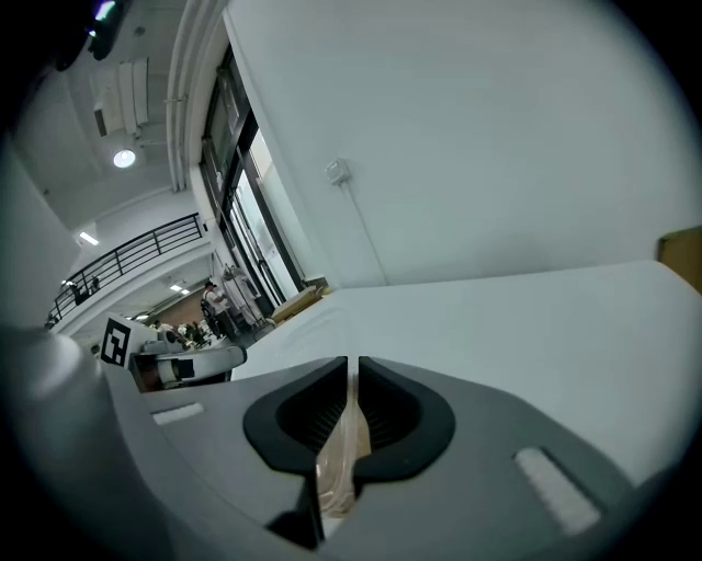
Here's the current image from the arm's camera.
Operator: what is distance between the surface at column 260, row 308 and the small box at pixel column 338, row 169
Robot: 3.43m.
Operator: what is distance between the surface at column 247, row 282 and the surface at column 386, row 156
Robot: 3.44m.
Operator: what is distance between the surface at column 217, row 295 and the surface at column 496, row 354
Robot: 4.55m.
